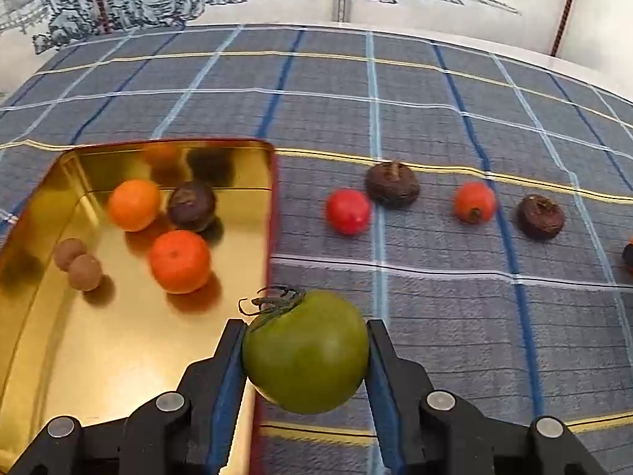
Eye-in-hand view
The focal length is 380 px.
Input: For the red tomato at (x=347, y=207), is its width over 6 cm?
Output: no
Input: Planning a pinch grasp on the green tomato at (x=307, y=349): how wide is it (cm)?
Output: Close to 3.5 cm.
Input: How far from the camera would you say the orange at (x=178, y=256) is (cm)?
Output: 20.9 cm or so.
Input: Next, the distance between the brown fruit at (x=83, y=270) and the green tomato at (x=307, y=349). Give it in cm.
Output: About 18.9 cm, straight-line.
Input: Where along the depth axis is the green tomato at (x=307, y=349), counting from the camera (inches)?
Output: Roughly 3.7 in from the viewpoint.
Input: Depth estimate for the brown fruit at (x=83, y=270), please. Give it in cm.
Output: 21.4 cm, roughly.
